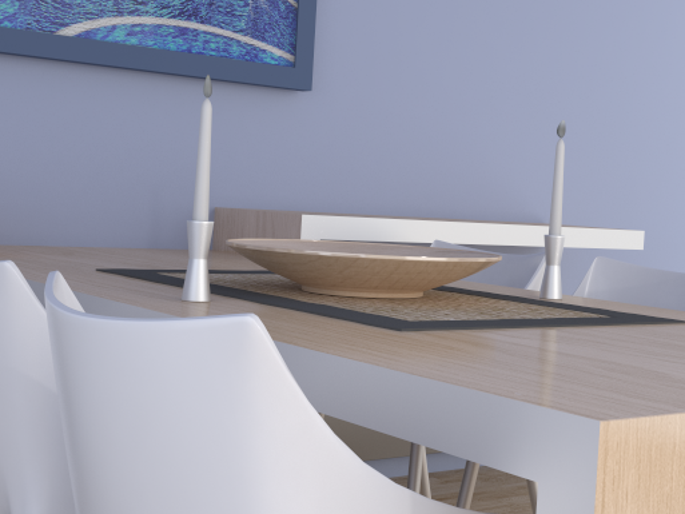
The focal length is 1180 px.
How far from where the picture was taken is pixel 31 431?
4.87 ft

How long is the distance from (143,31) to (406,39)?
0.92m

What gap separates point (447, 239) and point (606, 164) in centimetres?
123

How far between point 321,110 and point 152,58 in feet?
1.94

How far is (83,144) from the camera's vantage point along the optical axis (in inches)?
125

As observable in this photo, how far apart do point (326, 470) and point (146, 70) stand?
2.31 m

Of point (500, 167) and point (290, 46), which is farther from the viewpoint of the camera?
point (500, 167)

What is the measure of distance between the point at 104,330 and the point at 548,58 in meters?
3.23

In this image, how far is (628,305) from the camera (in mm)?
2220

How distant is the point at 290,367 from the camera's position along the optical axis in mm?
1375

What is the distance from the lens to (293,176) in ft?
11.6

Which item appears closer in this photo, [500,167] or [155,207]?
[155,207]

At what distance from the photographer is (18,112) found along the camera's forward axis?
3.06m

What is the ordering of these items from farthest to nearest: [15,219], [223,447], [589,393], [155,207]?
[155,207], [15,219], [589,393], [223,447]

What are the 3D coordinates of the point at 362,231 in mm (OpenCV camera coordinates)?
(54, -67, 3122)

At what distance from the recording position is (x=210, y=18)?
10.7 feet

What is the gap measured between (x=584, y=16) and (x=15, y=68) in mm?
2047

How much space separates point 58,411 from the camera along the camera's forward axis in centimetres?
149

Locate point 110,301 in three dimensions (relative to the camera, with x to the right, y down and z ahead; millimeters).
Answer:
(-342, 65, 1793)

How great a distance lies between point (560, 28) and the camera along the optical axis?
13.4 feet

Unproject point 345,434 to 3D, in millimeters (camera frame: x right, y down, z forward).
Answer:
(10, 537, 3608)

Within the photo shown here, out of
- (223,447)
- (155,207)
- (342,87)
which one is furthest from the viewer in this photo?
(342,87)
